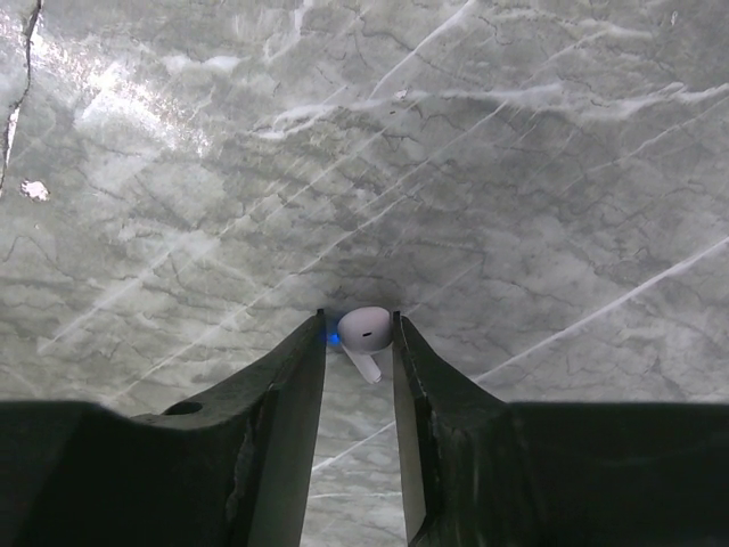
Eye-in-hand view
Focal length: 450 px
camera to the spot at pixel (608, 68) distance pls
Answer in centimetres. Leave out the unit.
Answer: 11.6
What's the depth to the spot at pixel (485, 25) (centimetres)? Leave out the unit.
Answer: 11.0
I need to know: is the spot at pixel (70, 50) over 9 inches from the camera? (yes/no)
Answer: No.
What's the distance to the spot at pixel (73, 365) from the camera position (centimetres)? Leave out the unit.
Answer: 15.5
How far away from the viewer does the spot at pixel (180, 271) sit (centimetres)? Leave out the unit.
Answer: 13.9
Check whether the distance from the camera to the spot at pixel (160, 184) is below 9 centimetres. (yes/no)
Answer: No.
